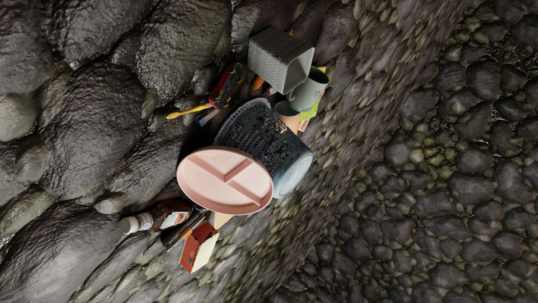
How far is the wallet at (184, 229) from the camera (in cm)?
102.7
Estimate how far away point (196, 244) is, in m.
1.161
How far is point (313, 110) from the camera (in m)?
1.207
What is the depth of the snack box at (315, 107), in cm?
112.7
